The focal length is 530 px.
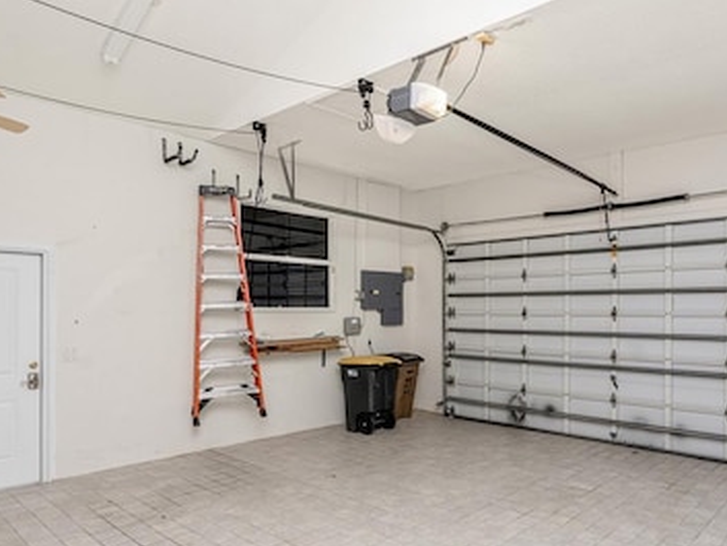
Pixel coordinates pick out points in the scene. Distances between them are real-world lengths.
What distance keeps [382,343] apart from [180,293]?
9.55ft

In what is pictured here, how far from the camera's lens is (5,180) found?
16.6 feet

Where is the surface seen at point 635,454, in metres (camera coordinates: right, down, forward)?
(2.90, 1.93, 5.12)

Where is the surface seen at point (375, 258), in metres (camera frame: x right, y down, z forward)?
(0.25, -0.19, 7.68)

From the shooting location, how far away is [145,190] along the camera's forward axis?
5.76 metres

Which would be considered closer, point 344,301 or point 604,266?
point 604,266

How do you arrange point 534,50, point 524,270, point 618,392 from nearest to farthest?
point 534,50 → point 618,392 → point 524,270

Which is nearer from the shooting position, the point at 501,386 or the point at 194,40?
the point at 194,40

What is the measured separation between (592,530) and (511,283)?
12.8ft

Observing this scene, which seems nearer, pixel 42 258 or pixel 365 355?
pixel 42 258

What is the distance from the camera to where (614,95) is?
4.22m

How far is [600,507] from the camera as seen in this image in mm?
3704

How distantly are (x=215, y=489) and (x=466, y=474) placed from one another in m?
2.17

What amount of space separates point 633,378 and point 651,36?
3.71 metres

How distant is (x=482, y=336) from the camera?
7131 millimetres

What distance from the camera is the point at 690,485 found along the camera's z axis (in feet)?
13.4

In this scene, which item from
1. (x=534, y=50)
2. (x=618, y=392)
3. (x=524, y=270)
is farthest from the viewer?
(x=524, y=270)

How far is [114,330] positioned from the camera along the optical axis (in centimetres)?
549

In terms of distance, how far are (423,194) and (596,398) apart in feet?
12.9

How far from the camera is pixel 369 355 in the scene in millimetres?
7316

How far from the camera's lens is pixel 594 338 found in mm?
5894

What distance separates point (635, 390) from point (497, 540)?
3.12 m

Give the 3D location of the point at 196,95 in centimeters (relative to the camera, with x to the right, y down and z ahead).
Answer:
(-145, -160, 531)
